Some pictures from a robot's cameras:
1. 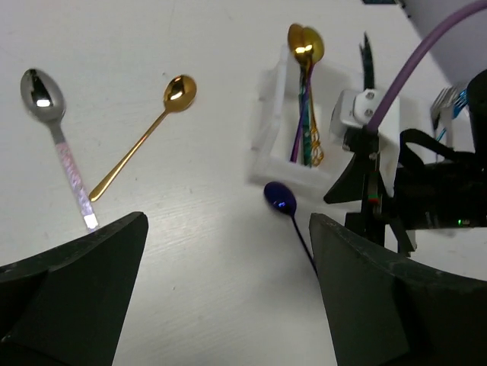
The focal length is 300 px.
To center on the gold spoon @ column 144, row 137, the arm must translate left.
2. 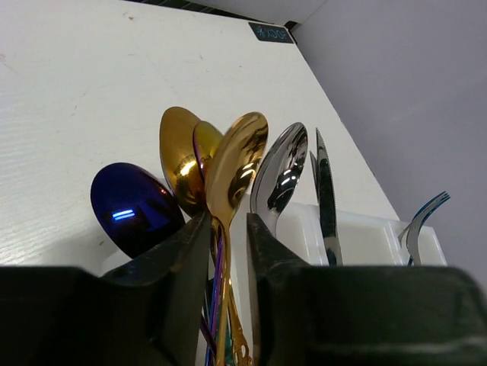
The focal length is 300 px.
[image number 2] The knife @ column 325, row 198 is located 9.9cm from the end effector's fingertips.
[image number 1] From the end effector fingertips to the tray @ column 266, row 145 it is 23.4cm.
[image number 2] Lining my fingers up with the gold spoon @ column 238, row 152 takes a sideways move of 0.5cm right.
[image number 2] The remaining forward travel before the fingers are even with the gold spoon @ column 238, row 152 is 2.7cm.
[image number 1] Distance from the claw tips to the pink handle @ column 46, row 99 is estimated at 31.6cm.
